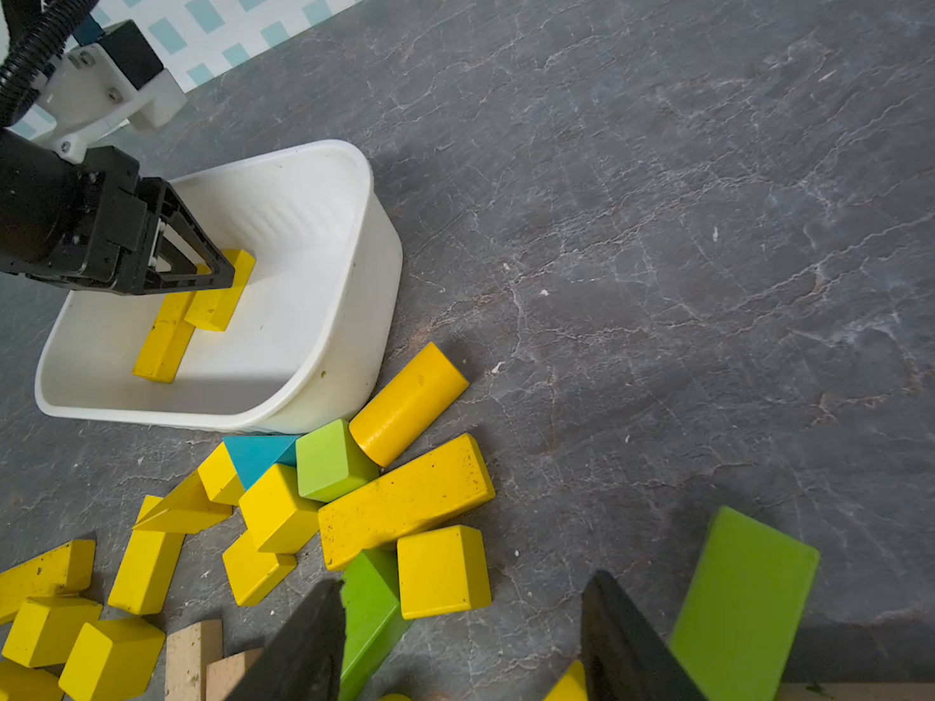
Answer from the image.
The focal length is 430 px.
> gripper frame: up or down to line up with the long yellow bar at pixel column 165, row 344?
You'd move down.
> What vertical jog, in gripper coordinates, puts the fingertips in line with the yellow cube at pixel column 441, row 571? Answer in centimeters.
Move the gripper 5.9 cm down.
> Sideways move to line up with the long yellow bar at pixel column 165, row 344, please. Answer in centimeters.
Looks like 22.3 cm to the left.
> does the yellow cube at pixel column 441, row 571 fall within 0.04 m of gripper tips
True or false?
False.
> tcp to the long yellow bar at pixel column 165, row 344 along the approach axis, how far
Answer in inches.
About 9.1 in.
